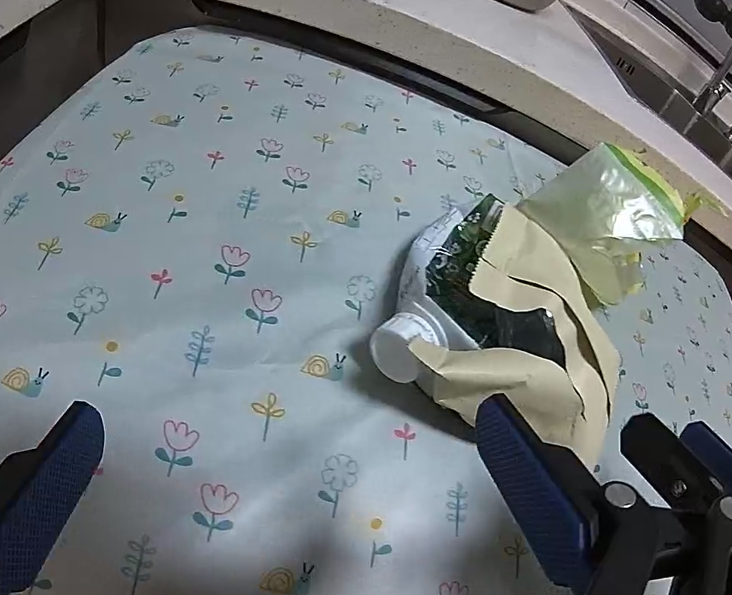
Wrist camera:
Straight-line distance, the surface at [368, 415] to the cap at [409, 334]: 4.4 cm.
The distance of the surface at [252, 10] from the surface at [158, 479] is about 36.7 cm.
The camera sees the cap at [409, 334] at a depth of 19.1 cm.
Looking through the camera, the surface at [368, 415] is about 20.6 cm away.
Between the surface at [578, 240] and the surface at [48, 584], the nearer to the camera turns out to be the surface at [48, 584].
